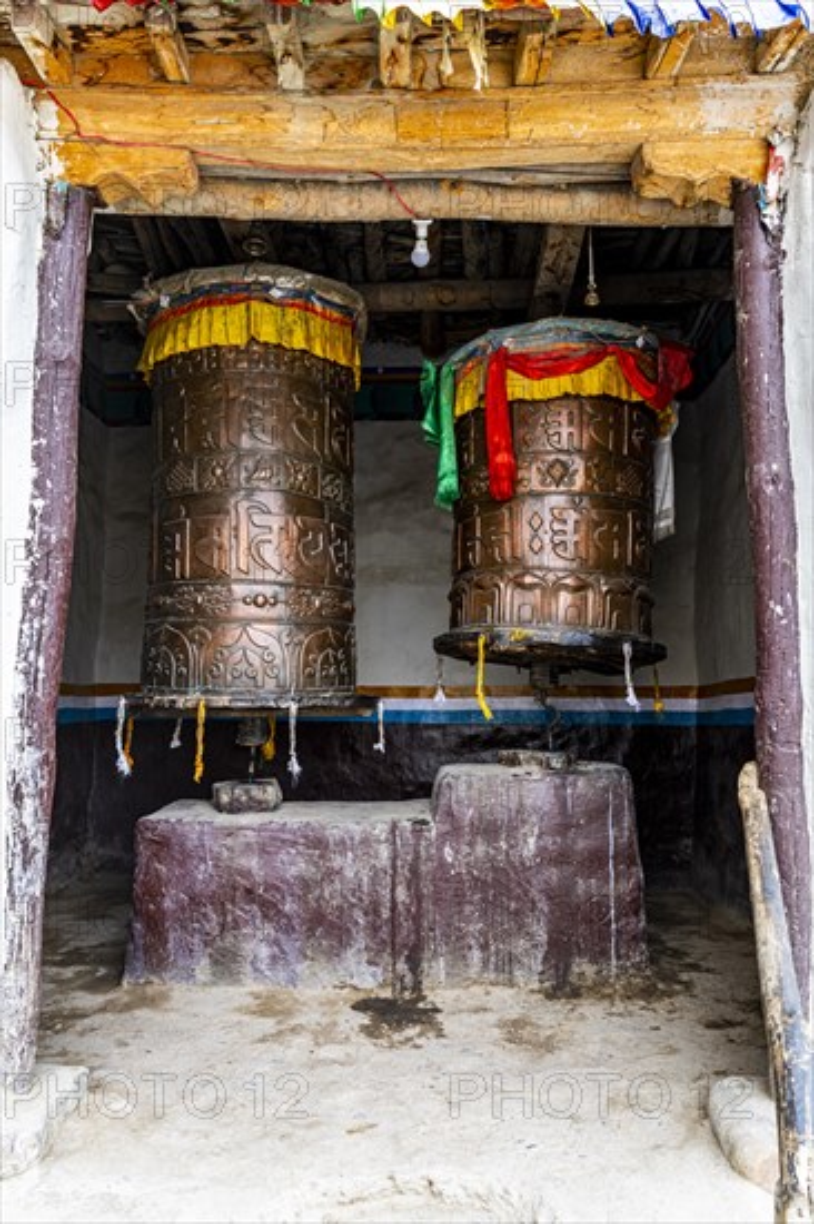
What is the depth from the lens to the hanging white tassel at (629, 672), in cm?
455.9
